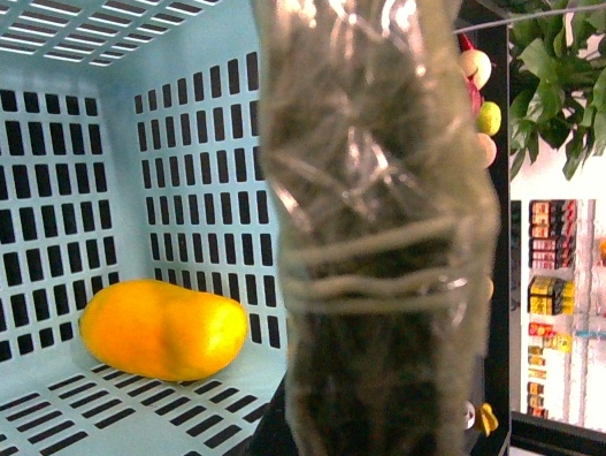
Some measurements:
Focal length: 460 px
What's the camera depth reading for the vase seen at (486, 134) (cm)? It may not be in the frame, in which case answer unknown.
unknown
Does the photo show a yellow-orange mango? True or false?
true
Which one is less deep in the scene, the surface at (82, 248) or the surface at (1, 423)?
The closer one is the surface at (1, 423).
